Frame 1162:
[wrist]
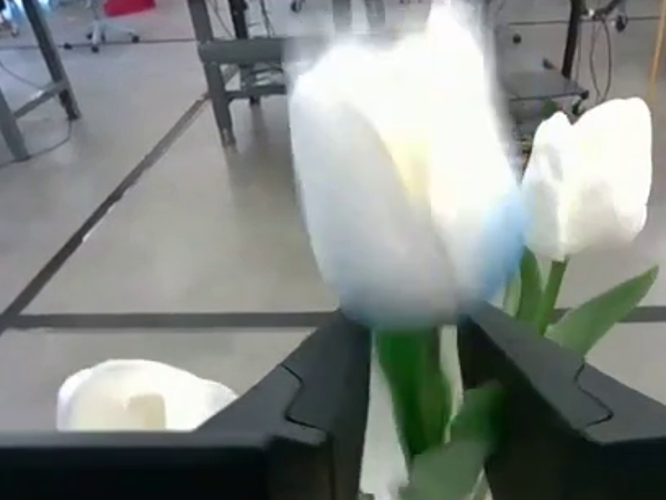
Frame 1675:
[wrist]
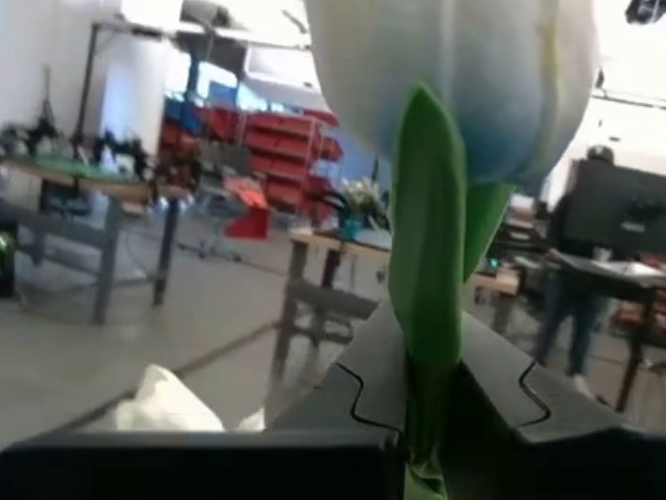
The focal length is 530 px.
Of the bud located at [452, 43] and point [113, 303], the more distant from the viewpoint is point [113, 303].
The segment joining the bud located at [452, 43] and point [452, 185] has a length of 2 cm.
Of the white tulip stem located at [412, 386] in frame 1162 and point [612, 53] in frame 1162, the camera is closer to the white tulip stem located at [412, 386] in frame 1162.
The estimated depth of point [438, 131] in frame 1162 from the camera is 8 cm.
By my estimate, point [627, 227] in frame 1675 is 250 cm from the camera.
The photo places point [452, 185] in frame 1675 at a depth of 7 cm.
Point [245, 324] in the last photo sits 373 cm from the camera.
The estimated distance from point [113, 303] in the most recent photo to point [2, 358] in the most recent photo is 101 cm.
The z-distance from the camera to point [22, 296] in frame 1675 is 350 cm.
